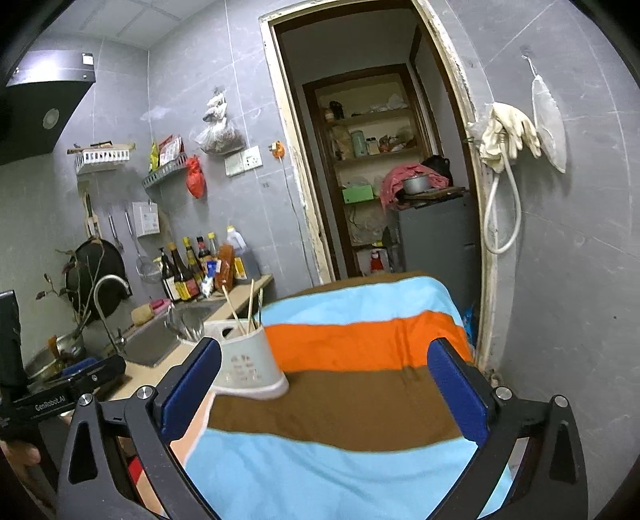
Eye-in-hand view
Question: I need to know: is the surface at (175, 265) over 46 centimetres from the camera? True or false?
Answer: true

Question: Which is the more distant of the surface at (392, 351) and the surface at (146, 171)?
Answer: the surface at (146, 171)

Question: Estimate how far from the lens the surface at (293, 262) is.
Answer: 104.0 centimetres

